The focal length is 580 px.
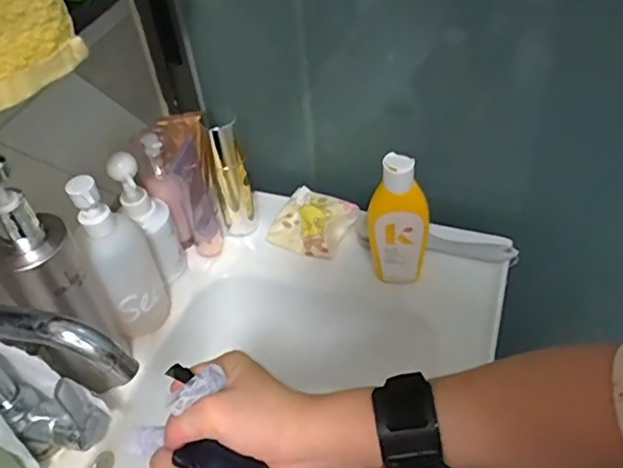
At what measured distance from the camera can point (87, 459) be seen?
22.95 inches

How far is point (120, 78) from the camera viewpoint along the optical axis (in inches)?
31.12

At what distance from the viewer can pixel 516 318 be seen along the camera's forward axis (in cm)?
89.8

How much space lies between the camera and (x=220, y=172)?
735 millimetres

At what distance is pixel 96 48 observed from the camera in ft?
2.518

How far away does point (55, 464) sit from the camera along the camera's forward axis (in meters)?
0.589

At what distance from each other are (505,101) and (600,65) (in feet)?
0.363

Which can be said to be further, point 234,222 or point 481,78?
point 234,222

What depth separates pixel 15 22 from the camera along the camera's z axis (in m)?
0.352

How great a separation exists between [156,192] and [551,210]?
1.770 ft

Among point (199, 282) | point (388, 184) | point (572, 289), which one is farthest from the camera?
point (572, 289)

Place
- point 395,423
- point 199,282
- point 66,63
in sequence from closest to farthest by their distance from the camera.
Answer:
point 395,423 → point 66,63 → point 199,282

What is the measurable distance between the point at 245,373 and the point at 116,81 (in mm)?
566

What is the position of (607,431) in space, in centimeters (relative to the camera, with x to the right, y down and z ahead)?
(15.7, 10.5, 30.8)

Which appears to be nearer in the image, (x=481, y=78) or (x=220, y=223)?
(x=481, y=78)

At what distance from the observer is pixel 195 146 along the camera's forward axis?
675 millimetres

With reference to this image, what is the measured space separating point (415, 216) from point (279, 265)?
8.35 inches

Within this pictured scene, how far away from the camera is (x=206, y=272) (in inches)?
29.62

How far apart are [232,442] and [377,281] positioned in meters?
0.389

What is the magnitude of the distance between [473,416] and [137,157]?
0.490m

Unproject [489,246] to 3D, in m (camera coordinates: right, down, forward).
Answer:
(0.224, 0.015, 0.729)

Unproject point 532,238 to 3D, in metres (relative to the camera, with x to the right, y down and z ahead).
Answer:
(0.320, 0.006, 0.839)
